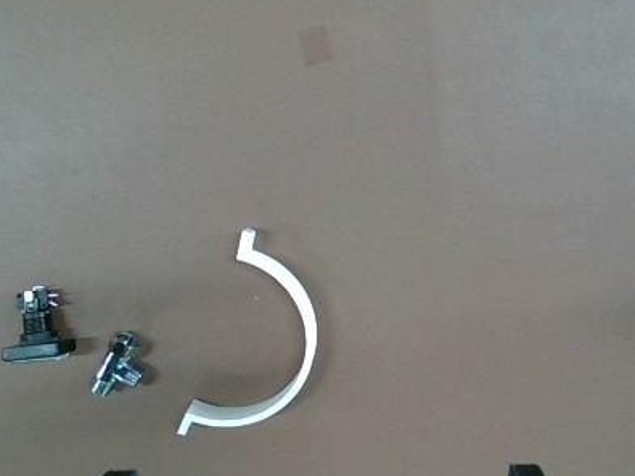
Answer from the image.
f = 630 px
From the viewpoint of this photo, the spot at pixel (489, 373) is 22 inches away.
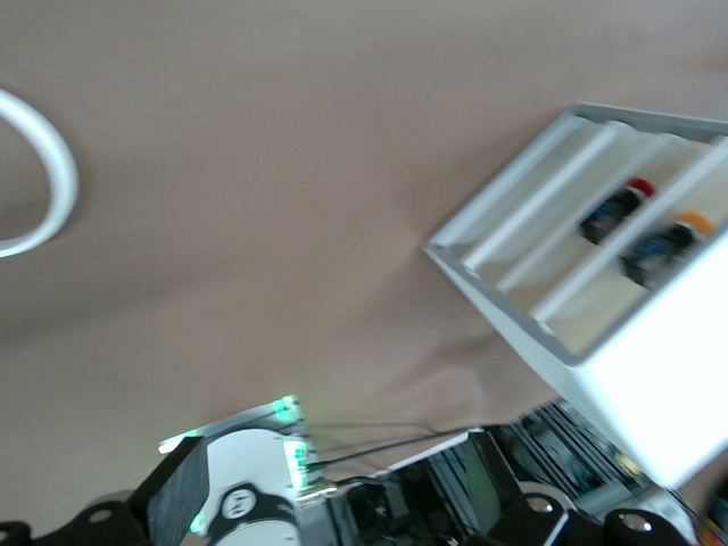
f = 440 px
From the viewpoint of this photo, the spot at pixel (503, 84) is 21 inches away.
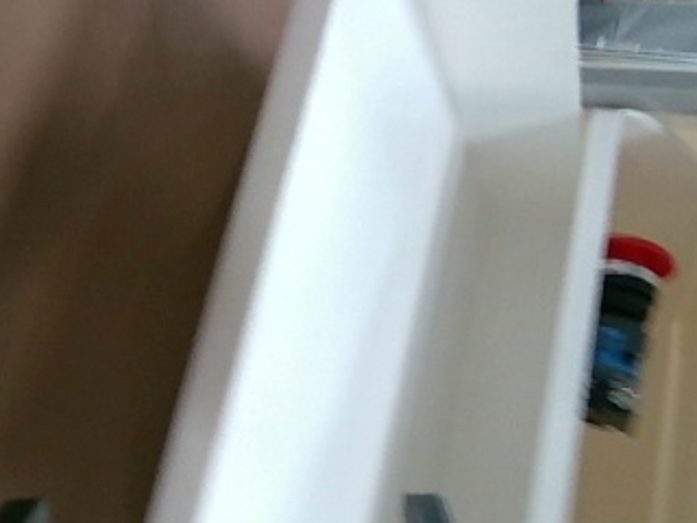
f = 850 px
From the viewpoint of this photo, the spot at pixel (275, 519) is 11 inches away.
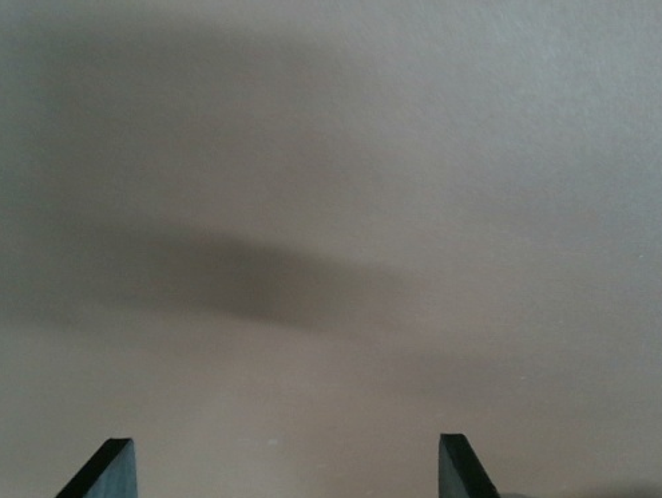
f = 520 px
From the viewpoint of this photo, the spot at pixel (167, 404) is 10 inches away.
